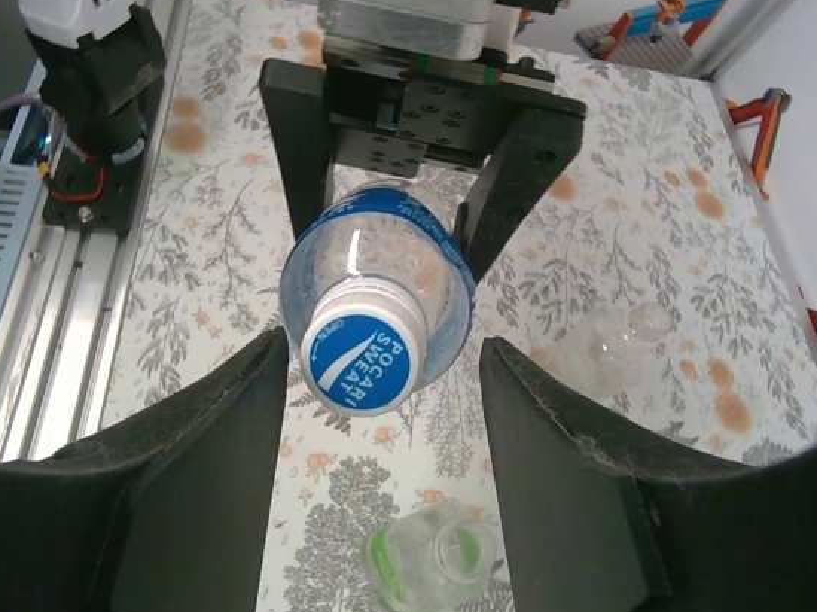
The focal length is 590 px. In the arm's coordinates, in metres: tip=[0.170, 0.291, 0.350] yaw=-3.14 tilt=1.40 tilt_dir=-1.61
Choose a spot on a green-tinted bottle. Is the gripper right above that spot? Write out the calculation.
Green-tinted bottle: pixel (426, 559)
Going straight down, the gripper lands at: (384, 348)
Offset right in the picture ~ 0.075 m
Offset up in the picture ~ -0.032 m
Picture right, in the arm's axes = (cos(yaw), sin(yaw)) = (cos(-3.14), sin(-3.14)) = (-1.000, -0.002)
Picture up, in the arm's axes = (-sin(yaw), cos(yaw)) = (0.002, -1.000)
Move = offset right * picture right + offset up * picture up = 0.075 * (-1.000, -0.002) + (-0.032) * (0.002, -1.000) = (-0.075, 0.032) m
Goal = tip + move = (0.170, 0.291) + (-0.075, 0.032) = (0.095, 0.323) m
Length of the move = sqrt((-0.075)**2 + 0.032**2) = 0.082 m
Lined up (within 0.02 m)? 0.082 >= 0.02, so no
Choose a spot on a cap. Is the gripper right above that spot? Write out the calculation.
Cap: pixel (359, 350)
Going straight down, the gripper lands at: (384, 348)
Offset right in the picture ~ -0.008 m
Offset up in the picture ~ -0.004 m
Picture right, in the arm's axes = (cos(yaw), sin(yaw)) = (cos(-3.14), sin(-3.14)) = (-1.000, -0.002)
Picture up, in the arm's axes = (-sin(yaw), cos(yaw)) = (0.002, -1.000)
Move = offset right * picture right + offset up * picture up = -0.008 * (-1.000, -0.002) + (-0.004) * (0.002, -1.000) = (0.008, 0.004) m
Goal = tip + move = (0.170, 0.291) + (0.008, 0.004) = (0.178, 0.295) m
Length of the move = sqrt(0.008**2 + 0.004**2) = 0.009 m
Lined up (within 0.02 m)? 0.009 < 0.02, so yes
